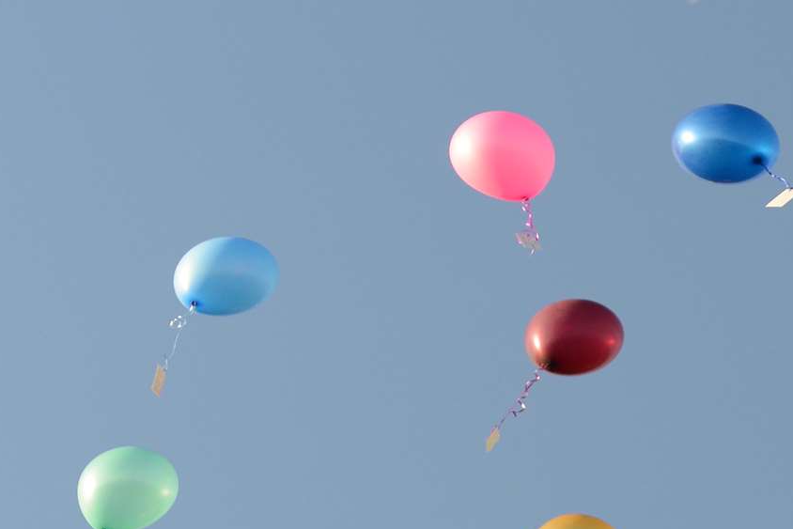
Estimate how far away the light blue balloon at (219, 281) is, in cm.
953.9
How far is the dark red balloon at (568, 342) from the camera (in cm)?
933.6
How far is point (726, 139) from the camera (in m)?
9.42
